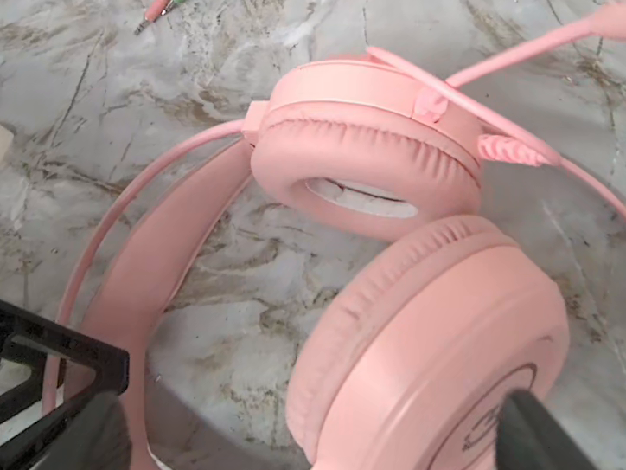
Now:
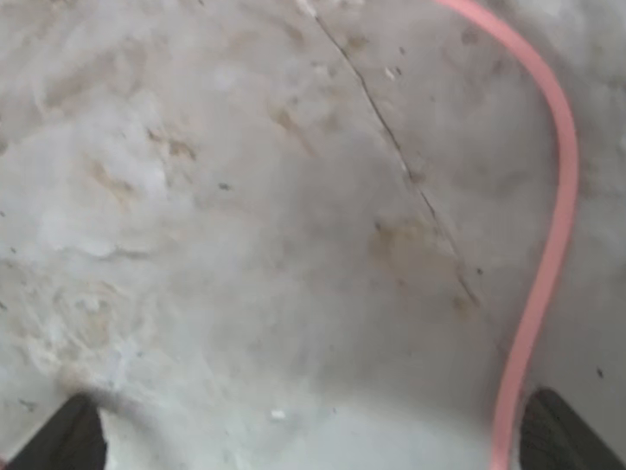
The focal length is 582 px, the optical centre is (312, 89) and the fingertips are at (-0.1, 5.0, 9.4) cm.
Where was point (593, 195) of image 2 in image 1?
out of view
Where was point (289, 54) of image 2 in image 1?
[619, 432]
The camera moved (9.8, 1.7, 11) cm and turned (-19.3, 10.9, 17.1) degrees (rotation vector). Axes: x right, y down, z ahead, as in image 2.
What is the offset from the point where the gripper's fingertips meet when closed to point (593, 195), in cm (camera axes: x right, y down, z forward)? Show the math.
Same point in image 1: out of view, so can't triangulate
Depth ≈ 13.9 cm
Right of the camera = (x − centre x) × depth / focal length = (593 − 312) × 13.9 / 582 = 6.7 cm
Down from the camera = (y − centre y) × depth / focal length = (195 − 89) × 13.9 / 582 = 2.5 cm
From the fingertips = (right, down, depth) − fingertips = (6.7, 2.5, 13.9) − (-0.1, 5.0, 9.4) = (6.8, -2.5, 4.5) cm
Would the fingertips close on that exact spot? no
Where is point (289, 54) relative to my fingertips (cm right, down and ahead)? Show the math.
Same point in image 1: (619, 432)
Lens distortion: small
With the camera's turn undone = (619, 432) rotated by (19.3, -10.9, -17.1) degrees = (512, 122)
Shift in x = 512 − 289 = 223 px
Pixels from centre = 512 − 312 = 200 px
Depth = (focal length × move right − pixels from centre × move ahead) / shift = (582 × 9.8 − 200 × 11) / 223 = (5703.6 − 2200) / 223 = 3503.6 / 223 = 15.7 cm
Right of the camera = (x − centre x) × depth / focal length = (289 − 312) × 15.7 / 582 = -0.6 cm
Down from the camera = (y − centre y) × depth / focal length = (54 − 89) × 15.7 / 582 = -0.9 cm
From the fingertips = (right, down, depth) − fingertips = (-0.6, -0.9, 15.7) − (-0.1, 5.0, 9.4) = (-0.5, -5.9, 6.3) cm
Would the fingertips close on that exact spot? no
